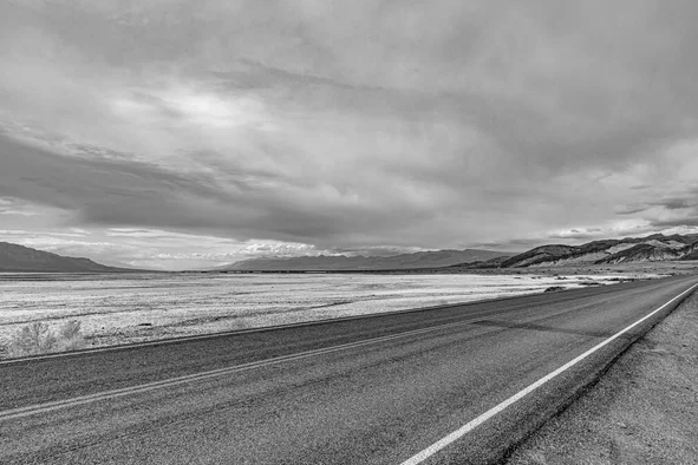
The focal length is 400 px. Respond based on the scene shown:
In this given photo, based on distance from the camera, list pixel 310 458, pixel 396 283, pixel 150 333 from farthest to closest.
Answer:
pixel 396 283 → pixel 150 333 → pixel 310 458

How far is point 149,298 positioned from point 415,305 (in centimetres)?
2321

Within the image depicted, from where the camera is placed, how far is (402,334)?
40.5ft

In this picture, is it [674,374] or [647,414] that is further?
[674,374]

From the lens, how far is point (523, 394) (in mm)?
6646

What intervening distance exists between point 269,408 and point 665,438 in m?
5.26

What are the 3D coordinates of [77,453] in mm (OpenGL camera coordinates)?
(-2902, -2371, -4290)

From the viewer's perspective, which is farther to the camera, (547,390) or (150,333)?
(150,333)

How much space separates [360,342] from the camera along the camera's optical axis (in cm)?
1091

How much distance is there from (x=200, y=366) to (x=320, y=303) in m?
19.0

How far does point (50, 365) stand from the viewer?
800 cm

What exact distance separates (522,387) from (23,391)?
8209mm

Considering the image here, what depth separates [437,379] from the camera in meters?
7.44

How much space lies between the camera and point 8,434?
4702 millimetres

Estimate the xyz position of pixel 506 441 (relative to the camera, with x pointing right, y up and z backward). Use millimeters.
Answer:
(1886, -2523, -4828)

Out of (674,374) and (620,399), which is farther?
(674,374)

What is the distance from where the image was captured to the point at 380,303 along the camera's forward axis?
26.1 meters

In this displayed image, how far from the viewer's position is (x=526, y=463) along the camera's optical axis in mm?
4332

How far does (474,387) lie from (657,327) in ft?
39.6

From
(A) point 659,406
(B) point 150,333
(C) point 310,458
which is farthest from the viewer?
(B) point 150,333

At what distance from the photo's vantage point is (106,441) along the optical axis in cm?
458

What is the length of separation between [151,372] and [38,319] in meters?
17.8

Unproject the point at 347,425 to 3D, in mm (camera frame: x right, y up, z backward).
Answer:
(-15, -2514, -5220)
